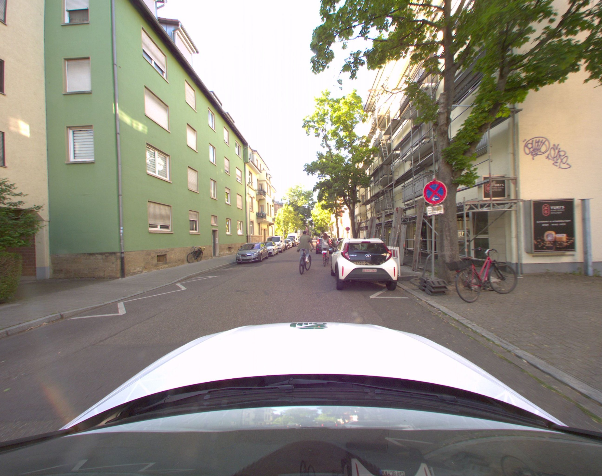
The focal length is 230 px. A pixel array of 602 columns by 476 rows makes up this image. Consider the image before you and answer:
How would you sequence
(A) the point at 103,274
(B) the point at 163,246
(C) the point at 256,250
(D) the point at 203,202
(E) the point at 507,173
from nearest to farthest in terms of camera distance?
(E) the point at 507,173 → (A) the point at 103,274 → (B) the point at 163,246 → (C) the point at 256,250 → (D) the point at 203,202

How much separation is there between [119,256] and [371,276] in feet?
34.3

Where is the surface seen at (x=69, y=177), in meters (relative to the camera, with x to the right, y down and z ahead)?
(-10.18, -2.52, 9.74)

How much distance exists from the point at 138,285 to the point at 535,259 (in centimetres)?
1369

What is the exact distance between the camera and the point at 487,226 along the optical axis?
7.79 metres

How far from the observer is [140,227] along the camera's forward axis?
1098cm

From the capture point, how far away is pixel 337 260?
6.50m

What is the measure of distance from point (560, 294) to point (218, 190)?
20.8m

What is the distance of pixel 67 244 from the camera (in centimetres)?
977

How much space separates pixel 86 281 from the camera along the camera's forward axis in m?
9.21

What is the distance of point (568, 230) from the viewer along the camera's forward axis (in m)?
6.80

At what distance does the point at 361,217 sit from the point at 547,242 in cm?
2448

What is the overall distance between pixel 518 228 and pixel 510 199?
1190 mm

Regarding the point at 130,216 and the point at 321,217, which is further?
the point at 321,217

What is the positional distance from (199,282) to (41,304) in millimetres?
4083

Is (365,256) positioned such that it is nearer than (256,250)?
Yes

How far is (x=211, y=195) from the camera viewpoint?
19703mm

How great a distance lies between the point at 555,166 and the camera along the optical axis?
7079 mm

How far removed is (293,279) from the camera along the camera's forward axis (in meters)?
8.45

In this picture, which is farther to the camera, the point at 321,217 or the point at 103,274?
the point at 321,217

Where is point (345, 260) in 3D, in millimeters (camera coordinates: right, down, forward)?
(1158, 683, 6414)

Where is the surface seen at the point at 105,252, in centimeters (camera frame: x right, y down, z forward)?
(-862, 68, 971)

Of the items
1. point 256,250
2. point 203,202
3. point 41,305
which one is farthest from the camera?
point 203,202
